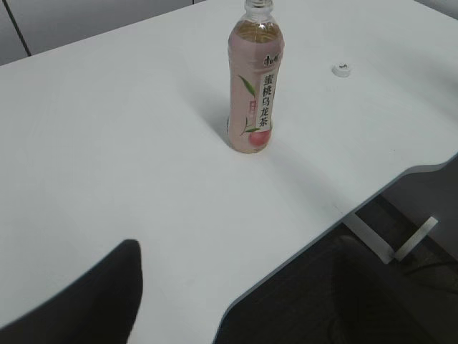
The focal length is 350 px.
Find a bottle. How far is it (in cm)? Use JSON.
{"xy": [256, 43], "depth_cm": 37.2}
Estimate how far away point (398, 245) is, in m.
1.18
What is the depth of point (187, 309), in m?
0.36
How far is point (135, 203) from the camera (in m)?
0.44
